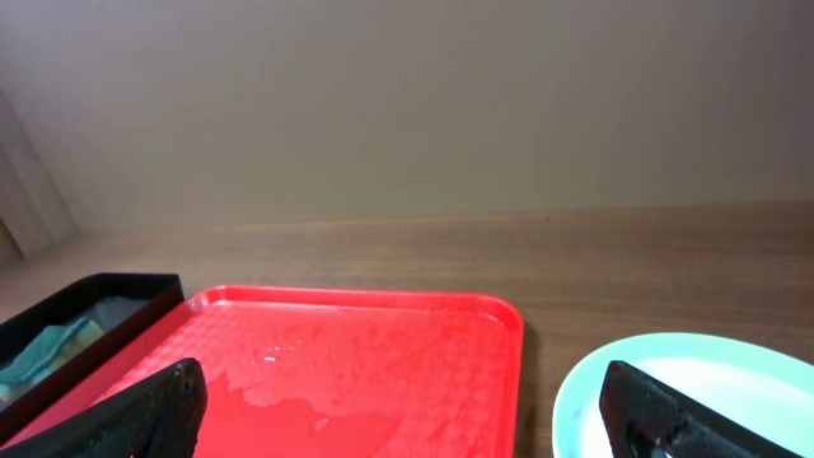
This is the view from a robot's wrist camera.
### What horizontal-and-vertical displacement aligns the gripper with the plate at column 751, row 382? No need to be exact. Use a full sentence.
You point straight at the plate at column 751, row 382 after moving 234 mm to the right and 139 mm down.

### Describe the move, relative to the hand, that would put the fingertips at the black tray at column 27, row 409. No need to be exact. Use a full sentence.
To land the fingertips on the black tray, translate the gripper 328 mm to the left, 220 mm down and 184 mm forward.

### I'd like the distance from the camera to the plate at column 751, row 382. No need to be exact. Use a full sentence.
The distance from the camera to the plate at column 751, row 382 is 276 mm.

